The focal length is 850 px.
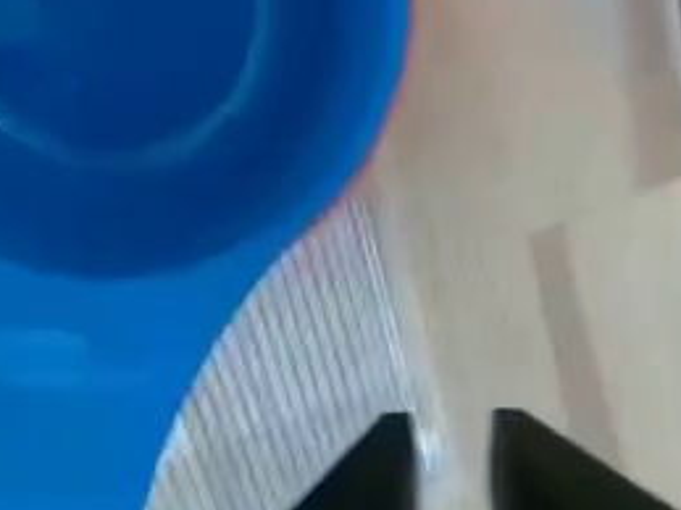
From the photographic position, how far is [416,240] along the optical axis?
18.8 centimetres

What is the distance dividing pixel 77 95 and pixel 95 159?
11 millimetres

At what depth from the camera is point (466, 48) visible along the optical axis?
0.18 meters

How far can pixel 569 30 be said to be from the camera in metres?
0.18

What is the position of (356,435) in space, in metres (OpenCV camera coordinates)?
(0.004, 0.042, 0.197)

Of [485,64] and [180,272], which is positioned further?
[485,64]

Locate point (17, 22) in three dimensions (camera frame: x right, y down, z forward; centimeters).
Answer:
(-5.5, -4.0, 14.9)

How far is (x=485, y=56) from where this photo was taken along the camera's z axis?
0.592 ft

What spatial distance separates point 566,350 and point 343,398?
0.06 meters

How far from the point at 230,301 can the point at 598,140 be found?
0.11 meters

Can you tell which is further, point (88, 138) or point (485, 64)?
point (485, 64)

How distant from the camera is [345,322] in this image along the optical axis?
0.19m

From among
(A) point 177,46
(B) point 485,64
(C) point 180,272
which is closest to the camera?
(C) point 180,272

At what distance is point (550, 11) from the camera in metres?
0.18

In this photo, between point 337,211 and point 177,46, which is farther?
point 337,211

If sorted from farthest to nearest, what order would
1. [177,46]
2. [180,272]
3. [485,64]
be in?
[485,64] > [177,46] > [180,272]

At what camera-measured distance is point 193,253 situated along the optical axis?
116 millimetres

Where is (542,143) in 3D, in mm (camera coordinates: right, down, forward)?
(45, -24, 188)

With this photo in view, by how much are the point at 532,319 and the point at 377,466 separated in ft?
0.40

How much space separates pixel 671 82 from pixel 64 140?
130mm

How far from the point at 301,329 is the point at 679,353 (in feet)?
0.32

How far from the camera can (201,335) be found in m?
0.12

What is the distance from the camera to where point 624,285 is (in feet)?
0.66
